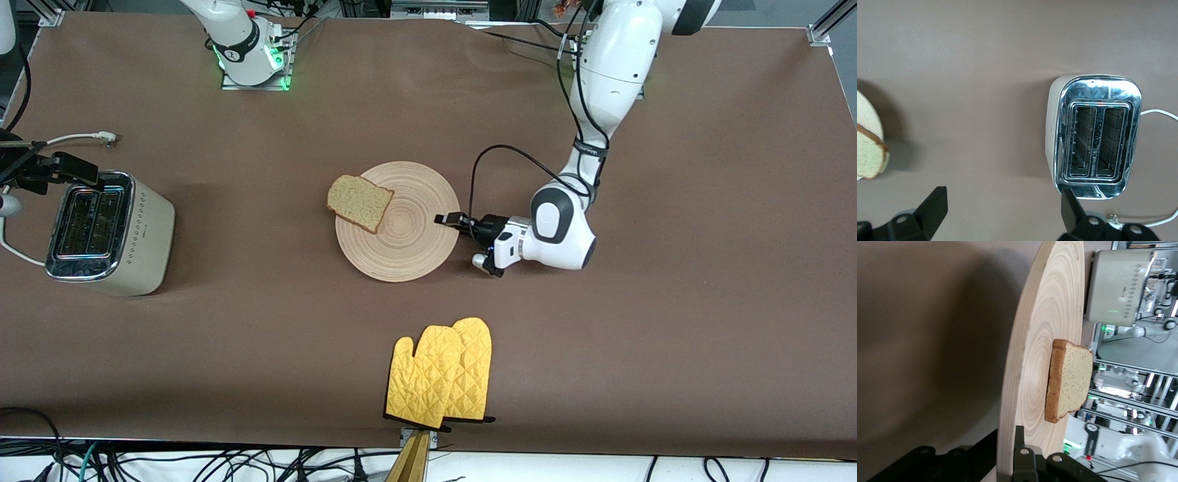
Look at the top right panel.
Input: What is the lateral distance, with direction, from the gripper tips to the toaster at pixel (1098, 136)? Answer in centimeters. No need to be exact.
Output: That's 16 cm to the right.
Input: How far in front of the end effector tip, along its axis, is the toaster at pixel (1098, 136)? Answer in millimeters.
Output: Looks like 200 mm.
